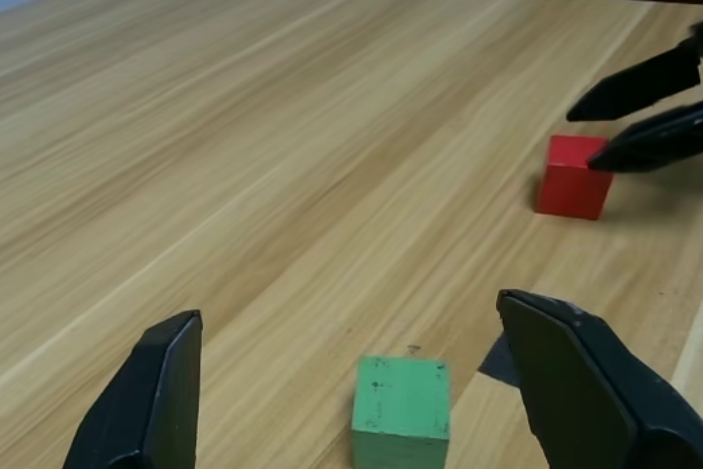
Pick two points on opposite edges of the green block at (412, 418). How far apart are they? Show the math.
Physical size ≈ 4.2 cm
Edges: (352, 414), (451, 422)
Size in pixels = √((451 − 352)² + (422 − 414)²) = 99 px
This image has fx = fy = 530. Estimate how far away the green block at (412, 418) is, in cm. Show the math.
Depth = focal length × physical size / size in pixels = 530 × 4.2 / 99 = 22.5 cm
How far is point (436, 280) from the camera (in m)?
0.339
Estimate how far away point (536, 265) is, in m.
0.339
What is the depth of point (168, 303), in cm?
34.3
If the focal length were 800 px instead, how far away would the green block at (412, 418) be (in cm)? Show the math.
Depth = focal length × physical size / size in pixels = 800 × 4.2 / 99 = 33.9 cm
